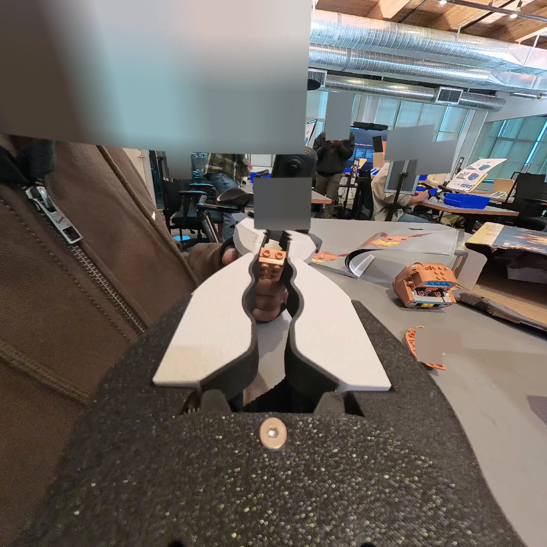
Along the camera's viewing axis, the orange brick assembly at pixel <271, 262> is 14.0 cm out.
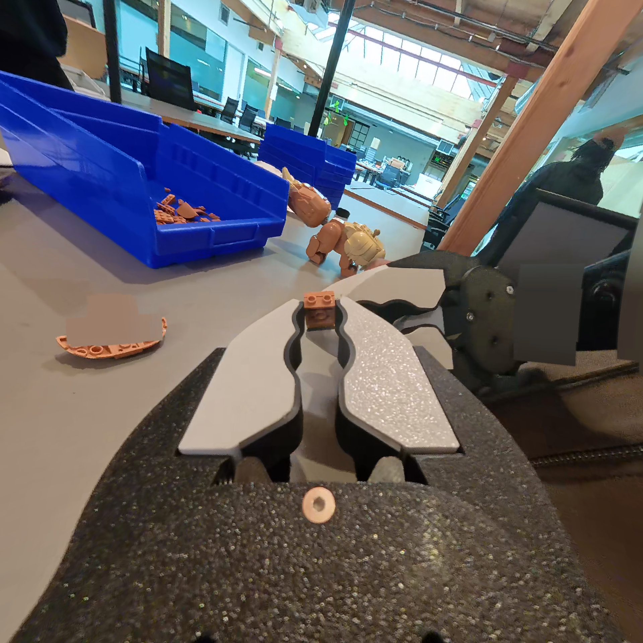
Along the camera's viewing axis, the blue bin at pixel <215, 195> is 44.6 cm out.
